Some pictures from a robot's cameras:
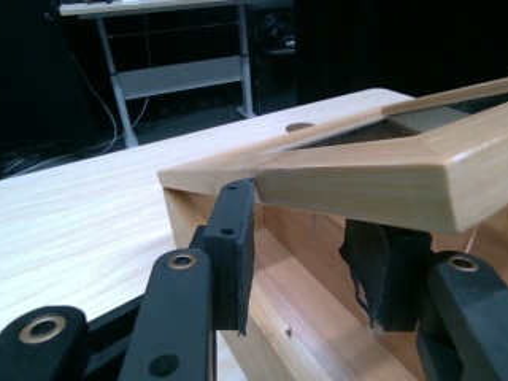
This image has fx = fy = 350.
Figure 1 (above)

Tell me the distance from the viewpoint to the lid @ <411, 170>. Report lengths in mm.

61 millimetres

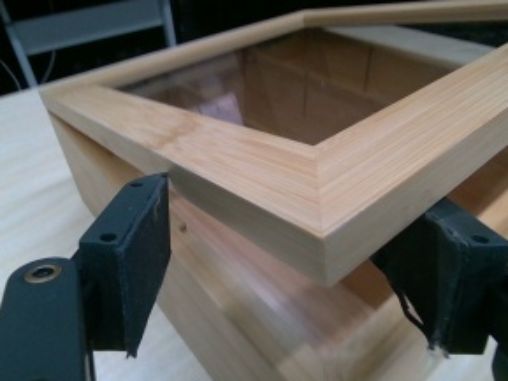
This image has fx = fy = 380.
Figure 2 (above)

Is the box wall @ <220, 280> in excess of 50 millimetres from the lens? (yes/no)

yes

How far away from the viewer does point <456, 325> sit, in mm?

73 millimetres

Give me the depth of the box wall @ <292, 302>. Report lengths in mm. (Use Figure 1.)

250 millimetres

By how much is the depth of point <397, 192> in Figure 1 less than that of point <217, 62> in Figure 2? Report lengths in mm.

229 millimetres

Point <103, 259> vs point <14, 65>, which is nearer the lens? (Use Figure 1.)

point <103, 259>

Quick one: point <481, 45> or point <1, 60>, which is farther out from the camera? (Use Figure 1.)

point <1, 60>

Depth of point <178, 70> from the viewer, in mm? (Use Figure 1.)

2032 millimetres

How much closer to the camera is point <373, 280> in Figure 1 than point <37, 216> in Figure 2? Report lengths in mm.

182 millimetres

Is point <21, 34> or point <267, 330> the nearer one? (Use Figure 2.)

point <267, 330>

